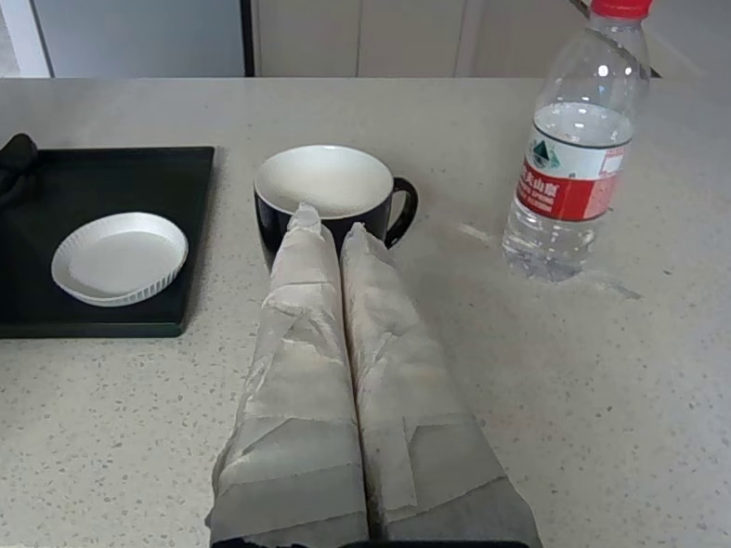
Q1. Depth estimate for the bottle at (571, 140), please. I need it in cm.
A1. 39.1 centimetres

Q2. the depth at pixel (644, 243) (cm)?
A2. 50.9 centimetres

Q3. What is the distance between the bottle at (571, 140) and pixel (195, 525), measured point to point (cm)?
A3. 31.4 centimetres

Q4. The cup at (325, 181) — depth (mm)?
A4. 422 millimetres

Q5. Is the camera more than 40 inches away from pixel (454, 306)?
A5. no

